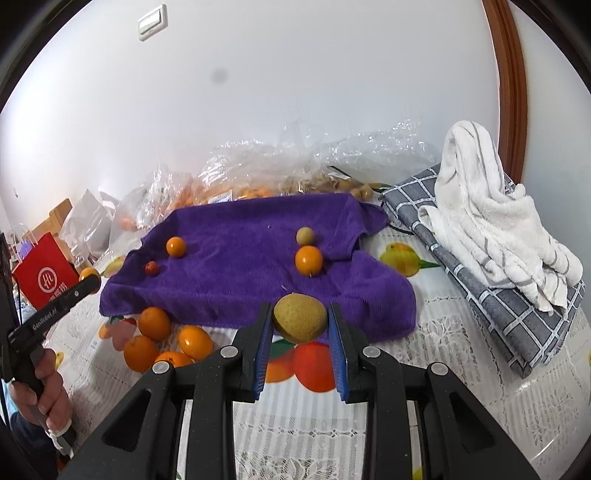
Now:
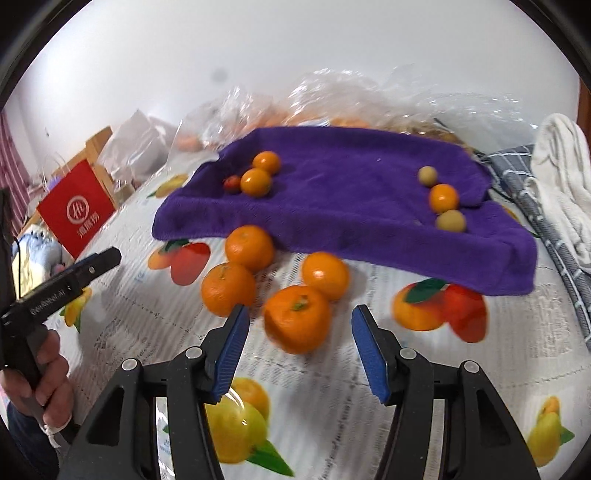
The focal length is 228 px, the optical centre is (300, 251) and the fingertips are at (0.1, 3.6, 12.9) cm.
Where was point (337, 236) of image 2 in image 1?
[209, 311]
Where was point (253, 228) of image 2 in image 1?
[154, 309]
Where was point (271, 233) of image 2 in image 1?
[168, 311]
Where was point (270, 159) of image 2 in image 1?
[177, 243]
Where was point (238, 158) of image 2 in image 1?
[156, 243]
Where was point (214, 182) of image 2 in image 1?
[138, 268]
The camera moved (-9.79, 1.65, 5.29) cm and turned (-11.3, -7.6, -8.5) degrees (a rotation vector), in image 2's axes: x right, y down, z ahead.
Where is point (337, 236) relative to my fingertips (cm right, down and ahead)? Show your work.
Match in image 1: (209, 311)
Lens distortion: too large to triangulate
Depth by eye: about 17.2 cm
Right of the camera = (x - centre x) * depth / focal length = (337 - 300) * 17.2 / 228 = 2.8 cm
Down from the camera = (y - centre y) * depth / focal length = (236 - 251) * 17.2 / 228 = -1.1 cm
From the fingertips = (right, down, depth) - fingertips = (2.8, -1.1, 17.2) - (0.1, 3.6, 12.9) = (2.7, -4.7, 4.3) cm
If I closed now, would that point be between the fingertips? no
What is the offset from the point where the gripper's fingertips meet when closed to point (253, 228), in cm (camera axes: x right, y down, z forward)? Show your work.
Match in image 1: (154, 309)
Lens distortion: too large to triangulate
Depth by eye: about 17.9 cm
Right of the camera = (x - centre x) * depth / focal length = (253 - 300) * 17.9 / 228 = -3.7 cm
Down from the camera = (y - centre y) * depth / focal length = (228 - 251) * 17.9 / 228 = -1.8 cm
From the fingertips = (right, down, depth) - fingertips = (-3.7, -1.8, 17.9) - (0.1, 3.6, 12.9) = (-3.8, -5.4, 5.0) cm
If I closed now, would that point be between the fingertips? no
